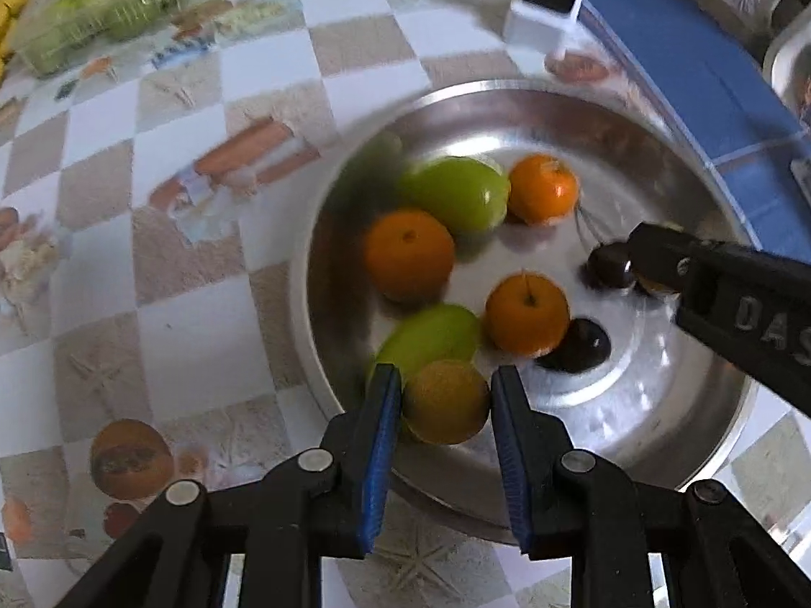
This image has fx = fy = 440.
(1) To get the steel bowl at <662, 408> more centred, should the arm rotate the camera a bit right?
Solution: Yes
(2) If a horizontal line sweeps down the photo from its top edge, which would it touch first, the small round brownish-yellow fruit at <446, 395> or the orange at <410, 255>?
Solution: The orange
(3) A vertical line starts at the photo's centre and slides sideways. To cross the steel bowl at <662, 408> before reaching a side edge, which way should it slide, right or left?
Solution: Right
